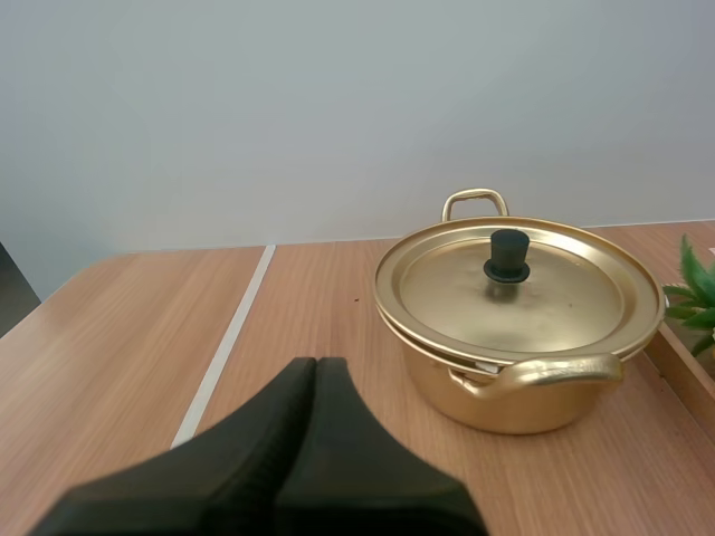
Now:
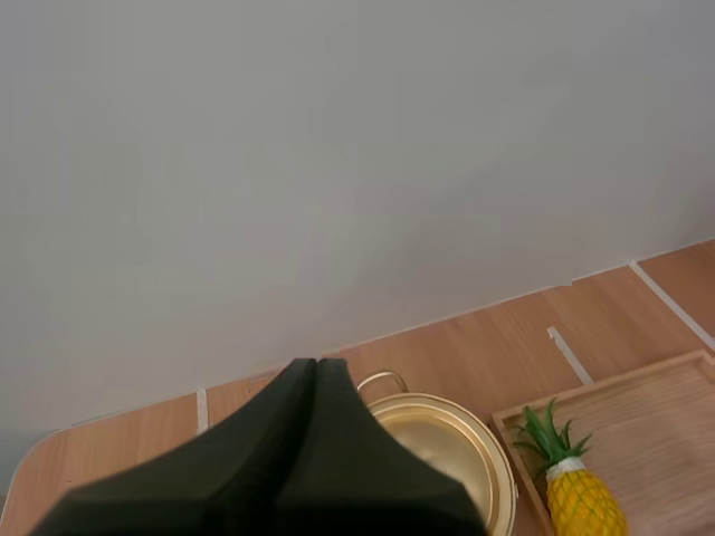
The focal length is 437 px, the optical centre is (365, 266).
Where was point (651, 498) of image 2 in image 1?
out of view
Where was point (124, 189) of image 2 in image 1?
out of view
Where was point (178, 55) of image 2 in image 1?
out of view
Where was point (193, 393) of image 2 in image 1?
[262, 246]
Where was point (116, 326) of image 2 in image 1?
[212, 103]
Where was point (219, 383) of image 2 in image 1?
[290, 244]
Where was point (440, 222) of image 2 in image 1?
[581, 43]
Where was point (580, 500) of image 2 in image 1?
out of view
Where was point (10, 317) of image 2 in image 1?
[127, 54]
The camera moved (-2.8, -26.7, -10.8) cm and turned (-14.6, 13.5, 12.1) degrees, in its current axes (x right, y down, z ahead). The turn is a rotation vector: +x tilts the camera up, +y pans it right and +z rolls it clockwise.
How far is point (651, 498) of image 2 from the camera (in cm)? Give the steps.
Same point in image 1: out of view, so can't triangulate
Depth by eye ~ 41.2 cm
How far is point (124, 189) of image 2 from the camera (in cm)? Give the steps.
Same point in image 1: out of view, so can't triangulate
Depth by eye ~ 32.2 cm
